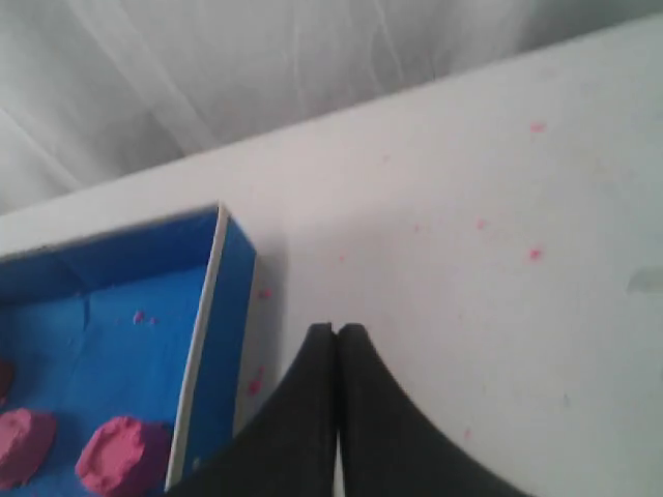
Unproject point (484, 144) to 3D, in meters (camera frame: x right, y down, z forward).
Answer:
(0.172, -0.090, 0.571)

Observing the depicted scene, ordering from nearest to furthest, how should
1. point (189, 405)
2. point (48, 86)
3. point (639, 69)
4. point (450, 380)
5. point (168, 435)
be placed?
point (189, 405) < point (450, 380) < point (168, 435) < point (639, 69) < point (48, 86)

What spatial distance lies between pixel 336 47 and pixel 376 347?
0.45 meters

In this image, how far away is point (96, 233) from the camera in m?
0.52

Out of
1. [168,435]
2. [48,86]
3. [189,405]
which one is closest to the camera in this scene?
[189,405]

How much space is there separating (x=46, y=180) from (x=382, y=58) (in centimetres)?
60.3

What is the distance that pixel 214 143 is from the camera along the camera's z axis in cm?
83.0

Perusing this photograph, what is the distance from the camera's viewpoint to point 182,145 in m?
0.83

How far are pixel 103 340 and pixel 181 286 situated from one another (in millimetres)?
97

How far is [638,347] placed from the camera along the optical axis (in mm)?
375

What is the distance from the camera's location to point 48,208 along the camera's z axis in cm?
75.9

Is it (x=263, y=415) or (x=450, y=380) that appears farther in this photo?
(x=450, y=380)

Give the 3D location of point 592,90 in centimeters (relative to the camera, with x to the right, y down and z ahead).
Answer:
(29.6, -15.2, 58.2)

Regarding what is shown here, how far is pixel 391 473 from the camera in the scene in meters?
0.06

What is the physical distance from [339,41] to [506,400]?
522mm

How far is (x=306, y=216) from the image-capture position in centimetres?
57.4

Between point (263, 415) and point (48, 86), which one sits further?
point (48, 86)

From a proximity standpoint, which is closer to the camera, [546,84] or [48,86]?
[546,84]

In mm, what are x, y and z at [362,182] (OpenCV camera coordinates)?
(37, -49, 587)

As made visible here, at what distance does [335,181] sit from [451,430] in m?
0.31

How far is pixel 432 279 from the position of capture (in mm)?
468

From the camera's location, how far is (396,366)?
0.42 m

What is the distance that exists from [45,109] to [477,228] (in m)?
0.67
